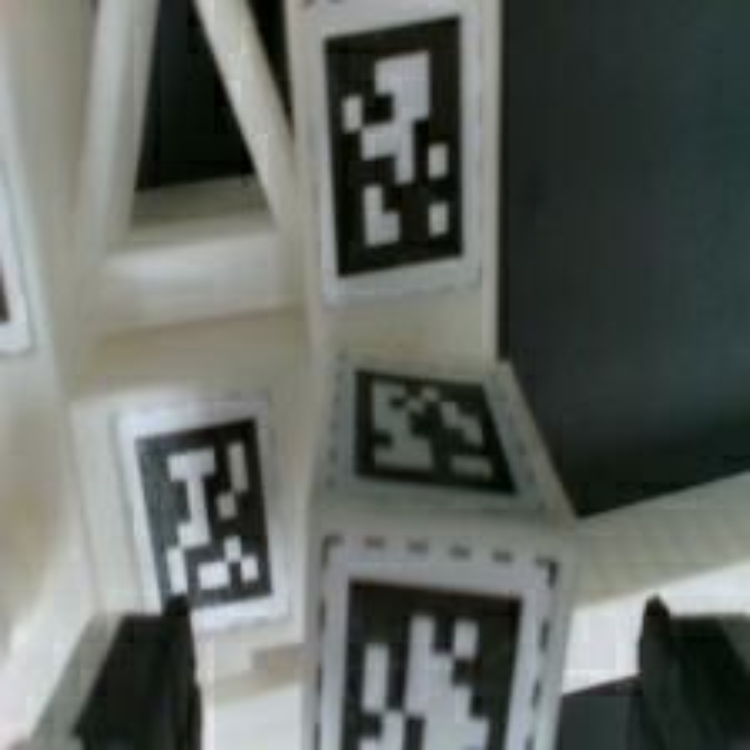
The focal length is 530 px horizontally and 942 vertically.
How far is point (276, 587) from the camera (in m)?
0.10
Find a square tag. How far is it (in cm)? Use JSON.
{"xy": [202, 483], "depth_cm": 9.3}
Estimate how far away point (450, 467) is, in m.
0.07
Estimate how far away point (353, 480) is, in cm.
6.4
